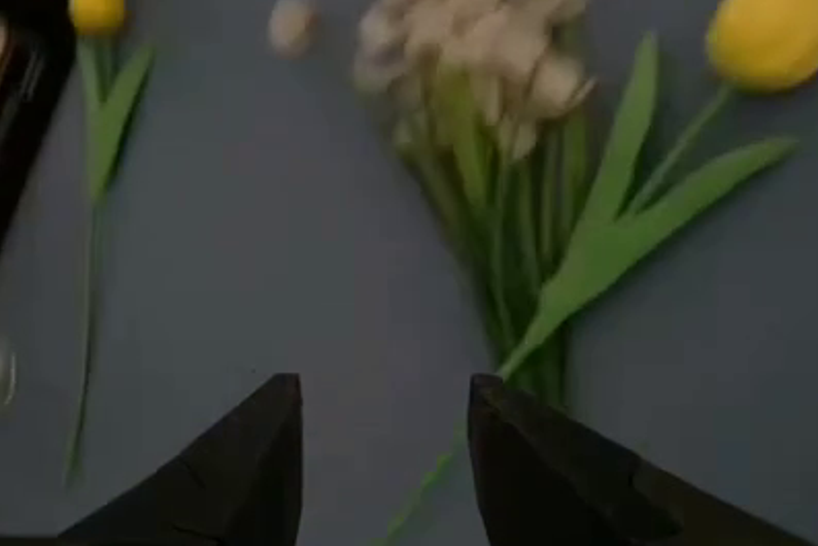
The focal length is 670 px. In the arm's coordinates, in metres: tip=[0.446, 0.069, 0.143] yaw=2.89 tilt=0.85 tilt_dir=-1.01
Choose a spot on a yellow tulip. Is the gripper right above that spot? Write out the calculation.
Yellow tulip: at (786, 5)
Where the gripper would land: (644, 403)
Error right in the image ≈ 0.053 m
Error up in the image ≈ 0.114 m
Image right, in the arm's axes = (cos(yaw), sin(yaw)) = (cos(2.89), sin(2.89)) = (-0.969, 0.249)
Image up, in the arm's axes = (-sin(yaw), cos(yaw)) = (-0.249, -0.969)
Move = error right × image right + error up × image up = 0.053 × (-0.969, 0.249) + 0.114 × (-0.249, -0.969) = (-0.080, -0.097) m
Target = tip + move = (0.446, 0.069) + (-0.080, -0.097) = (0.366, -0.028) m
Length of the move = √((-0.080)² + (-0.097)²) = 0.126 m
Lined up (within 0.02 m)? 0.126 ≥ 0.02, so no
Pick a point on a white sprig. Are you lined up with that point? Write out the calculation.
White sprig: at (470, 36)
Where the gripper would land: (644, 403)
Error right in the image ≈ -0.037 m
Error up in the image ≈ 0.128 m
Image right, in the arm's axes = (cos(yaw), sin(yaw)) = (cos(2.89), sin(2.89)) = (-0.969, 0.249)
Image up, in the arm's axes = (-sin(yaw), cos(yaw)) = (-0.249, -0.969)
Move = error right × image right + error up × image up = -0.037 × (-0.969, 0.249) + 0.128 × (-0.249, -0.969) = (0.004, -0.133) m
Target = tip + move = (0.446, 0.069) + (0.004, -0.133) = (0.450, -0.064) m
Length of the move = √(0.004² + (-0.133)²) = 0.133 m
Lined up (within 0.02 m)? 0.133 ≥ 0.02, so no
